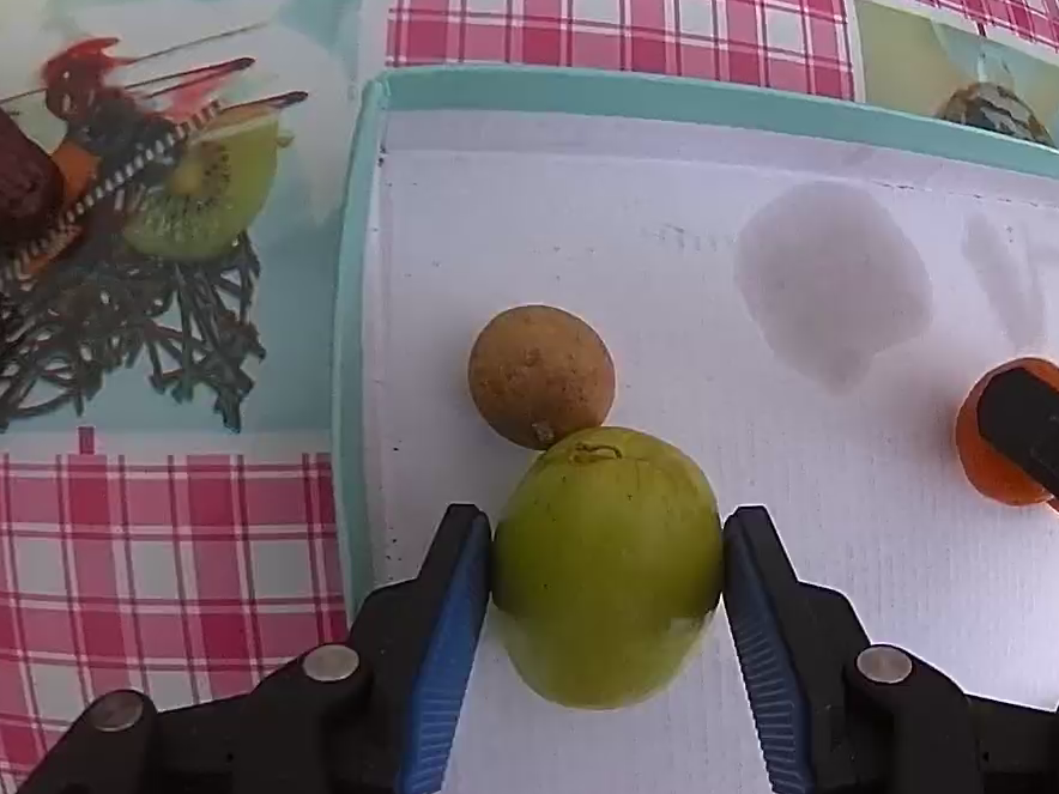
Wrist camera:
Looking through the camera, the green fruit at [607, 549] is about 10.4 cm away.
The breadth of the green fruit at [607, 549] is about 3.6 cm.
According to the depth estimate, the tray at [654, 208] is 15.8 cm from the camera.
